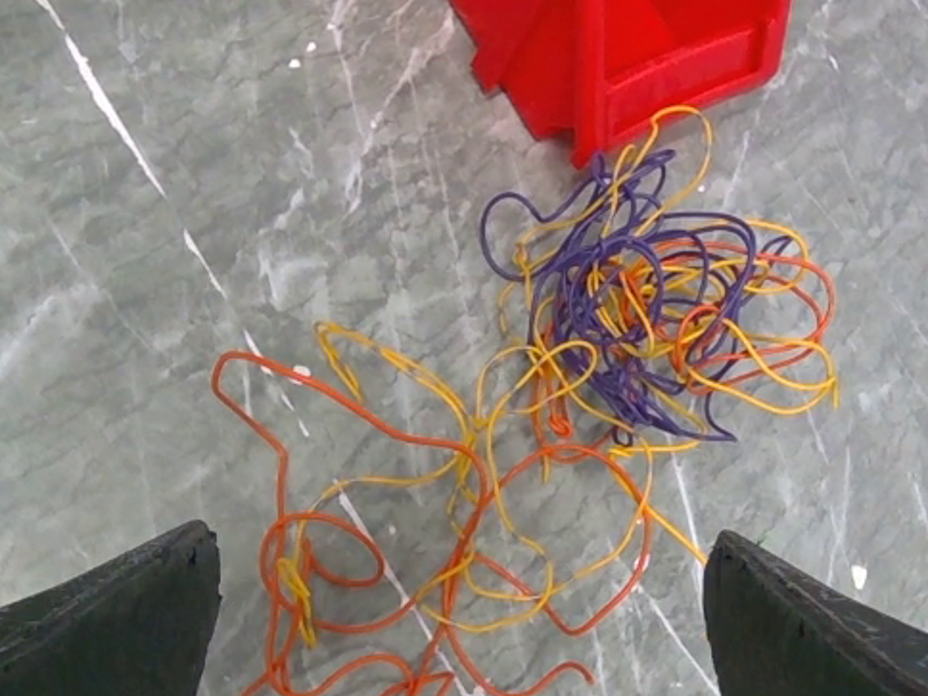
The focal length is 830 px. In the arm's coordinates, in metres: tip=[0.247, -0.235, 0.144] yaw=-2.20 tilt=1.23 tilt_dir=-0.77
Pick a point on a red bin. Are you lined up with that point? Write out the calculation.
Red bin: at (601, 52)
Going straight down, the gripper lands at: (321, 617)
Offset right in the image: about 0.068 m
Offset up in the image: about 0.189 m
Image right, in the arm's axes = (cos(yaw), sin(yaw)) = (cos(-2.20), sin(-2.20)) = (-0.589, -0.808)
Image up, in the arm's axes = (-sin(yaw), cos(yaw)) = (0.808, -0.589)
Move = offset right * image right + offset up * image up = 0.068 * (-0.589, -0.808) + 0.189 * (0.808, -0.589) = (0.113, -0.166) m
Target = tip + move = (0.247, -0.235) + (0.113, -0.166) = (0.360, -0.401) m
Length of the move = sqrt(0.113^2 + (-0.166)^2) = 0.201 m
Lined up (within 0.02 m)? 0.201 >= 0.02, so no
